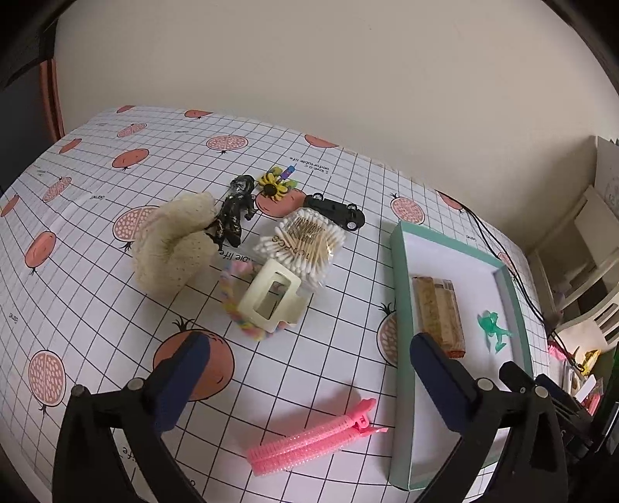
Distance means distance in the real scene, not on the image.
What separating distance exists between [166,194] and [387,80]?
41.7cm

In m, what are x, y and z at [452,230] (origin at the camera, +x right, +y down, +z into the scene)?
(0.249, -0.063, 0.354)

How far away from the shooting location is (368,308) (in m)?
0.23

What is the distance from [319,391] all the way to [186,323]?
0.410ft

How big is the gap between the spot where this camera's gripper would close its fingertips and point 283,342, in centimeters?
7.2

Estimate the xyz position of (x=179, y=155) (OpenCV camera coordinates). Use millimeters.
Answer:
(-204, -175, 307)

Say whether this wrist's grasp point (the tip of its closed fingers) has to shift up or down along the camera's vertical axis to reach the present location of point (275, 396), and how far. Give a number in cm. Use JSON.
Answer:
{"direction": "down", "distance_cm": 6.6}

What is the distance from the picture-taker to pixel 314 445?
5.13 inches

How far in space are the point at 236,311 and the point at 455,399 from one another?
0.15 meters

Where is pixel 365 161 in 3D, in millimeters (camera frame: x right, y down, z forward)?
(106, -198, 407)

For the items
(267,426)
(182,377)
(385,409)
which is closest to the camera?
(182,377)

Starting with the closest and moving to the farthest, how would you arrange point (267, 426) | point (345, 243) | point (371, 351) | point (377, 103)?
point (267, 426), point (371, 351), point (345, 243), point (377, 103)

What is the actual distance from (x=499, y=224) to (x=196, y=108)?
781mm

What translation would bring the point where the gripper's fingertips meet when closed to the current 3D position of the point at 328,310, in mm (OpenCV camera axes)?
(19, 6, 89)

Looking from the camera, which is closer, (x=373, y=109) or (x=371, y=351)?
(x=371, y=351)

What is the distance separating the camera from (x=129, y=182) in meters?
0.25

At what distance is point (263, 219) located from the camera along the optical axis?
0.869 feet

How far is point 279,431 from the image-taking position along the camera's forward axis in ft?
0.49

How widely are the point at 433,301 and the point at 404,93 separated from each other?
37.8 cm

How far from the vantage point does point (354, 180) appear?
1.166 ft

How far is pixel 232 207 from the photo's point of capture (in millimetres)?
226

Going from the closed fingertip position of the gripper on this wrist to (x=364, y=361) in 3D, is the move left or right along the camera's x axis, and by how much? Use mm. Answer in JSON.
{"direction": "right", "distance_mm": 50}

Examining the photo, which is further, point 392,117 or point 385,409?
point 392,117

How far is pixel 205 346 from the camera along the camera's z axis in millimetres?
99

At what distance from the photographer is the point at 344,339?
20.6cm

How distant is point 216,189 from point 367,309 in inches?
9.08

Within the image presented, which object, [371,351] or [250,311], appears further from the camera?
[371,351]
